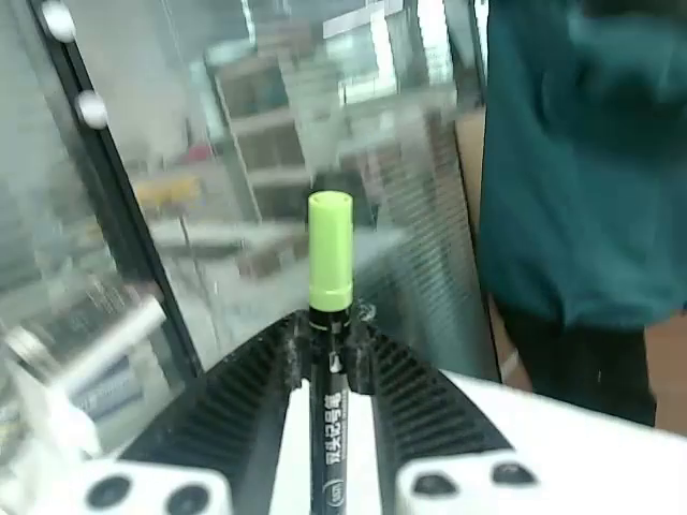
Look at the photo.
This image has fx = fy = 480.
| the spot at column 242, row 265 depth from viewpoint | 83.6 cm. |
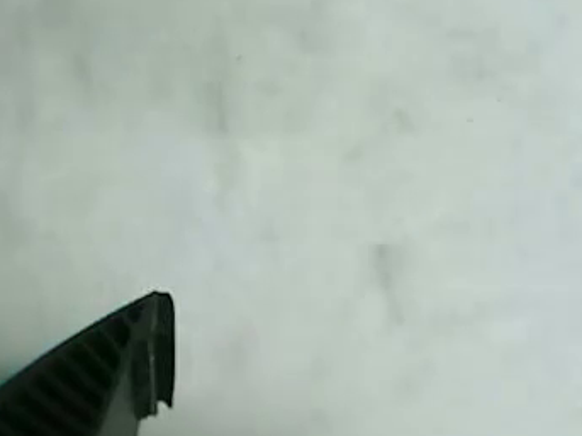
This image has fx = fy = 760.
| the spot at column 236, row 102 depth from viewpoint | 21.6 cm. |
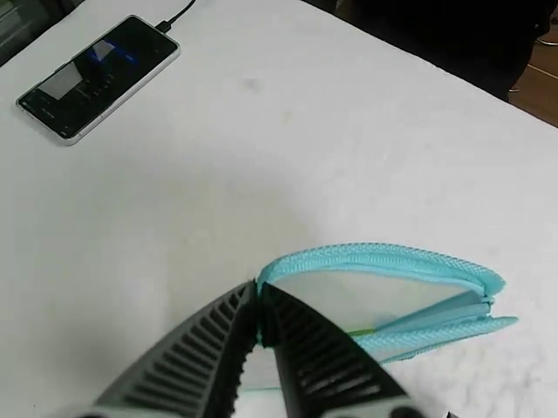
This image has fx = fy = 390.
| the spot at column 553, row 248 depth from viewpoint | 34.9 cm. |
